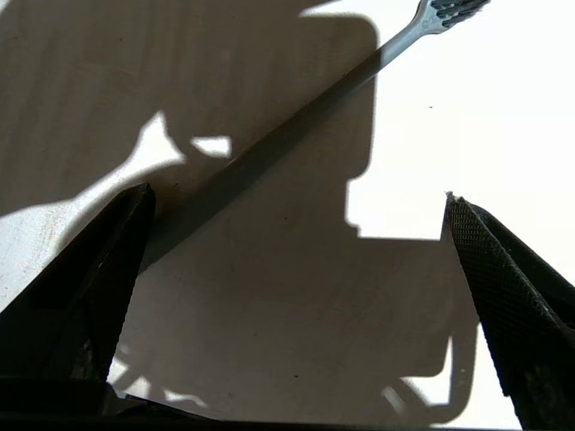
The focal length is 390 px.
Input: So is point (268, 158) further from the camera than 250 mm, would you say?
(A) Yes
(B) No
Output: B
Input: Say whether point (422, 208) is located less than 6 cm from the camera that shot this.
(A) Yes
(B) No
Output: B
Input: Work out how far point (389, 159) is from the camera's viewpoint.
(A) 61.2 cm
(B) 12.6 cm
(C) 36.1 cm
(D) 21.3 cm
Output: B
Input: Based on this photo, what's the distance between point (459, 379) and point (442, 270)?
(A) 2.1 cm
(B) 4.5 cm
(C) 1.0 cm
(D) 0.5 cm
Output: B
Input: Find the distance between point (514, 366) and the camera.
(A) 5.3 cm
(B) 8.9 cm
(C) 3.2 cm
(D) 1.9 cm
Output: B
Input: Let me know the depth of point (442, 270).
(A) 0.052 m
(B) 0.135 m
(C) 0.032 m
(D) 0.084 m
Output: B
